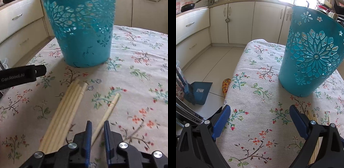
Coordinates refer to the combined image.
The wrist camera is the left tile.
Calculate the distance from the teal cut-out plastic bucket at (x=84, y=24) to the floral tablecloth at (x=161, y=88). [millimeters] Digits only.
153
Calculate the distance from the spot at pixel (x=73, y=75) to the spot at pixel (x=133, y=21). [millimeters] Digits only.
993
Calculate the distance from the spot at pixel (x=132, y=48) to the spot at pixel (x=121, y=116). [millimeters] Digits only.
178
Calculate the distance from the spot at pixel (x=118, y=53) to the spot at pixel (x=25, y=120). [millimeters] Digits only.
221
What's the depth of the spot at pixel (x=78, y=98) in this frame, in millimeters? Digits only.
157
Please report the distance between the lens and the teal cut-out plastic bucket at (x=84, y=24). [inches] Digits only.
5.6
